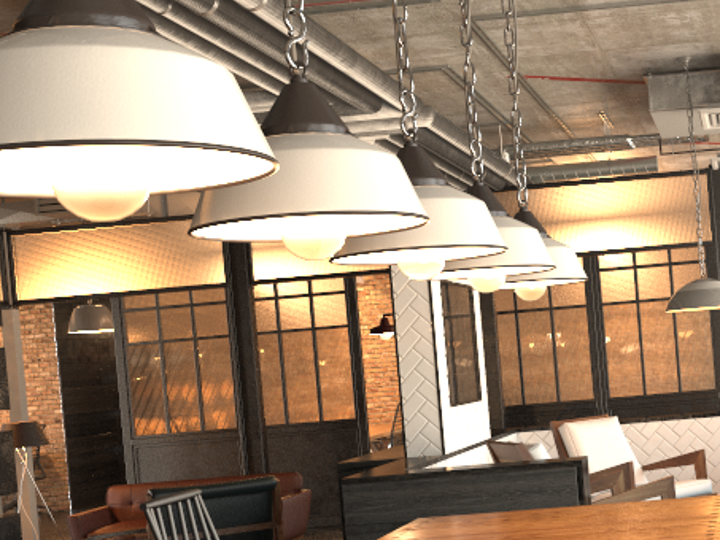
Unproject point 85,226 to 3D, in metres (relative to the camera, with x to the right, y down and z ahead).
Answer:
(-2.13, -0.33, 11.66)

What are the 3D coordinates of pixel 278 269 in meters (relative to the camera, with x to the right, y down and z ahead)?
(-0.60, 0.01, 11.21)

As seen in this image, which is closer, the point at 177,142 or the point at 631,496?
the point at 177,142

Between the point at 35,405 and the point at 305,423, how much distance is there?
5.88m

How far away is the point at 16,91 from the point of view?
1355 millimetres

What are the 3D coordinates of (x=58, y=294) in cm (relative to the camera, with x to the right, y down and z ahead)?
(-236, 23, 1173)

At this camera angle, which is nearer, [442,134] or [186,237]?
[442,134]

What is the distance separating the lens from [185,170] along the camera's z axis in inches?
65.4

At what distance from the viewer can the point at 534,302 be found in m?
11.6

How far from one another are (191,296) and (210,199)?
10.6 meters

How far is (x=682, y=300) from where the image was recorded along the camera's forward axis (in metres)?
7.75

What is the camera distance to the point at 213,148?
1378 millimetres

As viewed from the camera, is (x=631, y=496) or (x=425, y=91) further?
(x=425, y=91)

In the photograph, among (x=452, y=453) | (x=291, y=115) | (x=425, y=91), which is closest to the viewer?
(x=291, y=115)

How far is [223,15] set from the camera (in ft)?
17.5

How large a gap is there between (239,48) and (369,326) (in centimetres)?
1013

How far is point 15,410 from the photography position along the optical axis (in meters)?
11.7

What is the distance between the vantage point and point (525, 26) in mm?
7158

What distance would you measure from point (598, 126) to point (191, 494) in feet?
22.6

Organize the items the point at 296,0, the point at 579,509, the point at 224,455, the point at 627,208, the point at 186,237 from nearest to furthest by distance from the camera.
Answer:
the point at 579,509 → the point at 296,0 → the point at 627,208 → the point at 186,237 → the point at 224,455

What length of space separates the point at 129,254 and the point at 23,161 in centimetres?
1004

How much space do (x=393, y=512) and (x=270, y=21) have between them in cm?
245

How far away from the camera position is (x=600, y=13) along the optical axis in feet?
22.8
